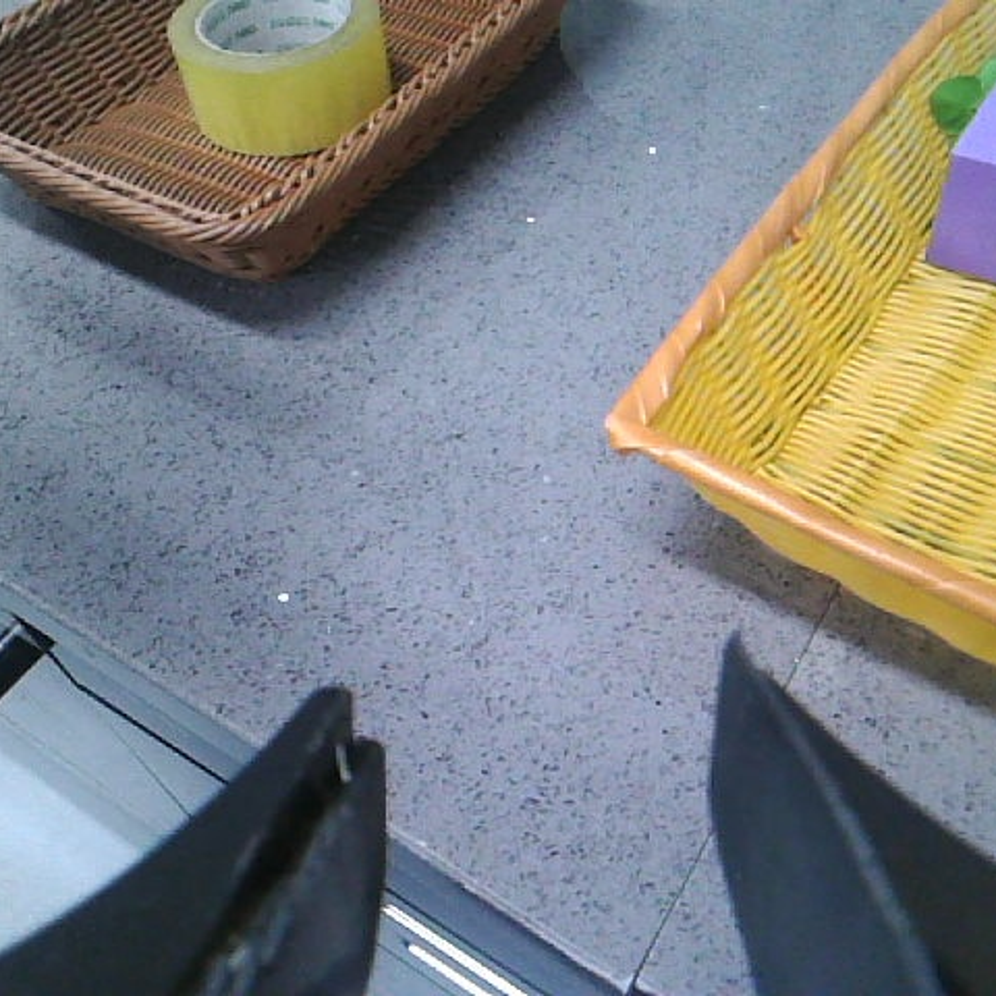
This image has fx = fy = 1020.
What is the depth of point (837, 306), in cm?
42.8
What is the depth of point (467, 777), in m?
0.34
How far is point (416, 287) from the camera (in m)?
0.49
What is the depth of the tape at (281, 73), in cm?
51.5
